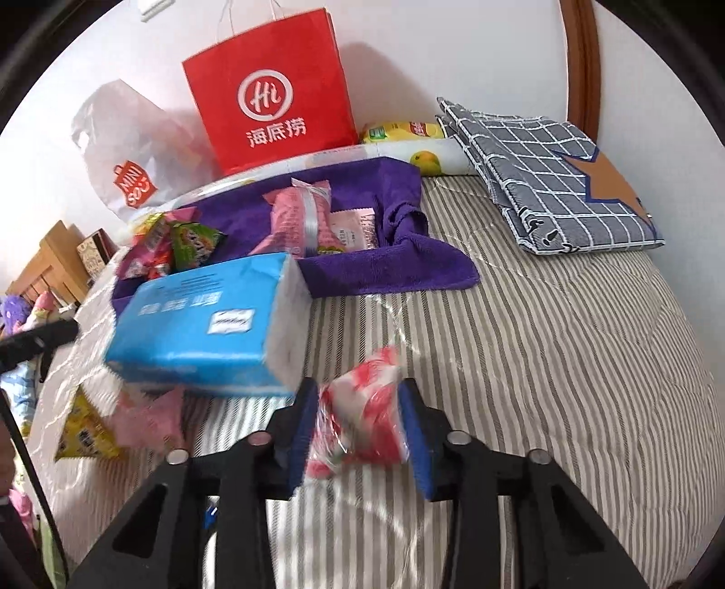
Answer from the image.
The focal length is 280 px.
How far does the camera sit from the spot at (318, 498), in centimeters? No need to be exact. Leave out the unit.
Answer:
13
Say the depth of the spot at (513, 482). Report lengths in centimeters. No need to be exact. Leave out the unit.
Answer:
6
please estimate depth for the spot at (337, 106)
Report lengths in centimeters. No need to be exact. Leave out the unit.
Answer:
31
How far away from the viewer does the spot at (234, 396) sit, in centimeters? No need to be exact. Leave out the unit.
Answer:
17
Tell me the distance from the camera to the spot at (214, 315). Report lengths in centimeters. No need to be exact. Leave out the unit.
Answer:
15
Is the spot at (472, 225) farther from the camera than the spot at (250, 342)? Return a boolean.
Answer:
true
